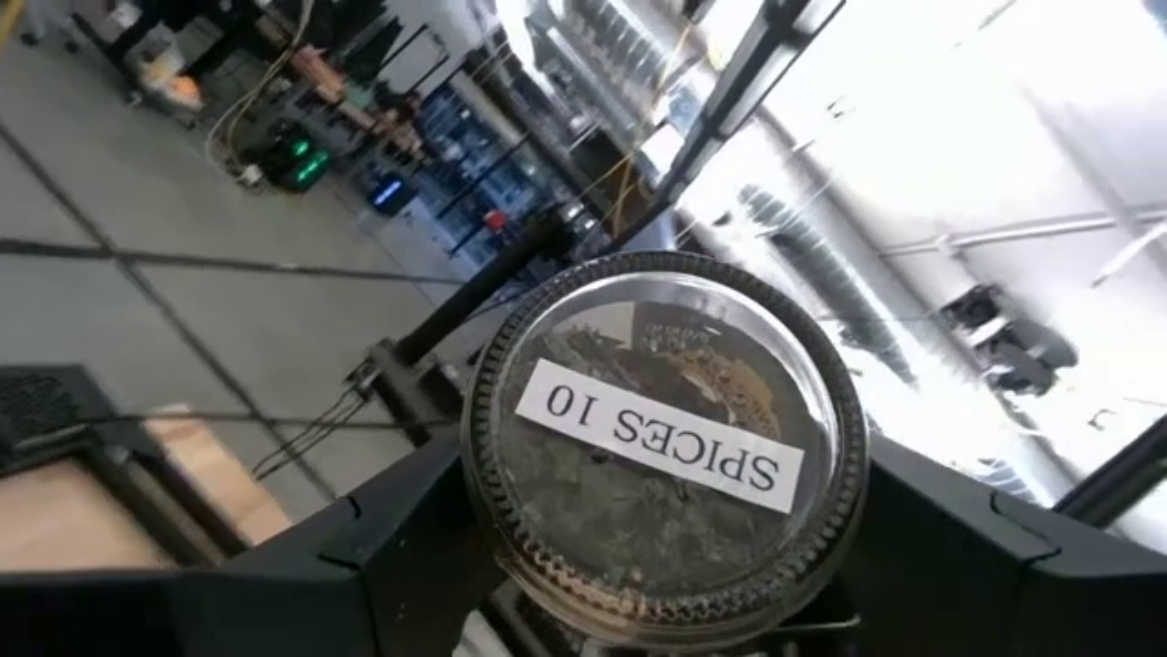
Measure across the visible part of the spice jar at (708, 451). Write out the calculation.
True span: about 5.7 cm
Edges: (464, 451), (867, 451)
Span in pixels = 867 - 464 = 403 px
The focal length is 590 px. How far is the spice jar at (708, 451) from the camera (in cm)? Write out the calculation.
Depth = focal length * true span / span in pixels = 590 * 5.7 / 403 = 8.3 cm
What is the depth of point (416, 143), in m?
5.36
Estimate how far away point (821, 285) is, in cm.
438.9
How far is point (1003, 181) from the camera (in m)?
2.77
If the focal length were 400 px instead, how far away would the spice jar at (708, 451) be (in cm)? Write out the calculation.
Depth = focal length * true span / span in pixels = 400 * 5.7 / 403 = 5.7 cm
